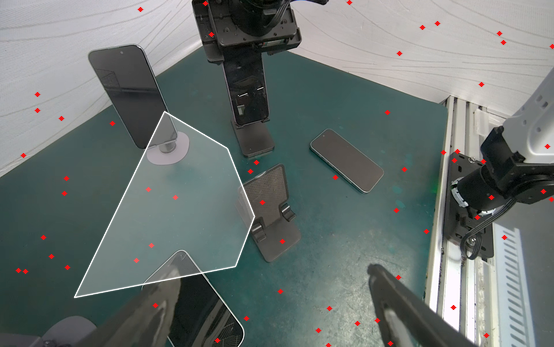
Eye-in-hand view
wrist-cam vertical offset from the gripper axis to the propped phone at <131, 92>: up by 4.7 centimetres
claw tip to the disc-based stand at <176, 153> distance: 37.7 centimetres
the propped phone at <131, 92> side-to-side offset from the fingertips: left by 21.8 centimetres
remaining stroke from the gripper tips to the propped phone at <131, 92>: 26.0 centimetres
